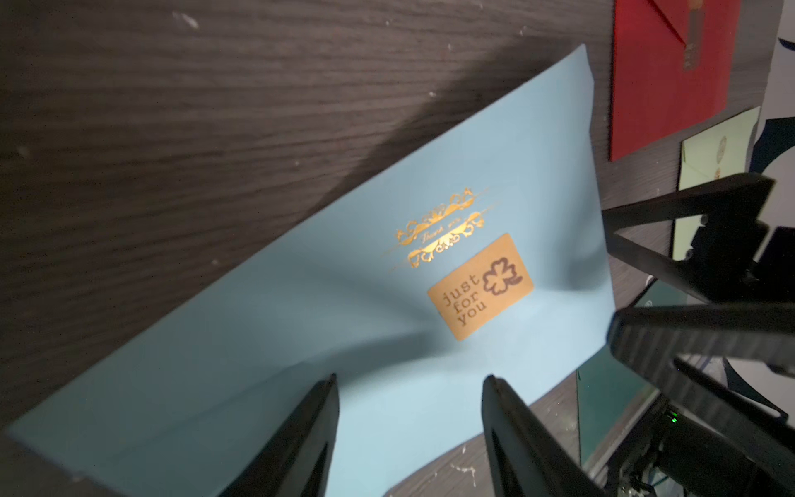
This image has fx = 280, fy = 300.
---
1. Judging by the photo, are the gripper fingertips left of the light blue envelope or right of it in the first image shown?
Right.
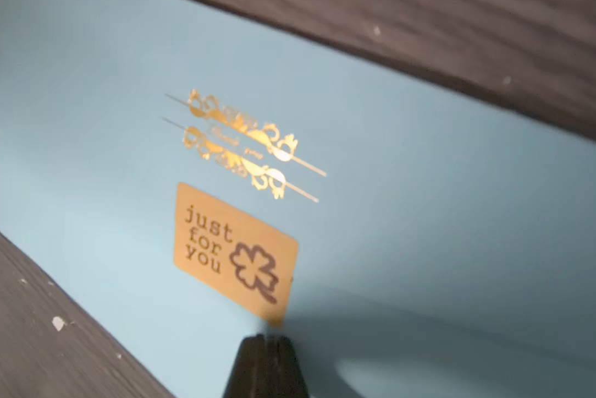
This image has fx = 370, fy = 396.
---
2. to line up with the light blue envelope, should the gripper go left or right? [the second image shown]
Right.
